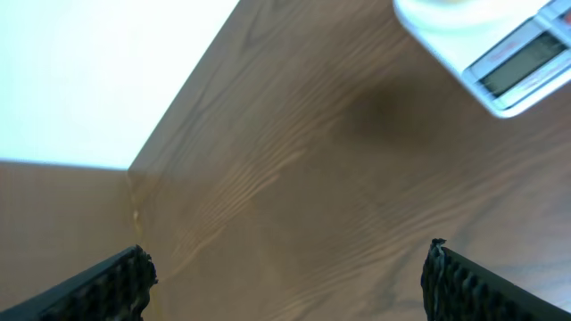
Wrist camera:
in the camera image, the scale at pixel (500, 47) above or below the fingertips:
above
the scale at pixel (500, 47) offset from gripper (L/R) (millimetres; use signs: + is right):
+199
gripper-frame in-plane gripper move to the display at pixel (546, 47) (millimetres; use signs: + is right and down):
(+225, -51)
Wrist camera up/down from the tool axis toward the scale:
up
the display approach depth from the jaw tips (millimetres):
198
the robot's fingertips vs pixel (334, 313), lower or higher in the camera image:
higher
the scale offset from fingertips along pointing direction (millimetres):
217
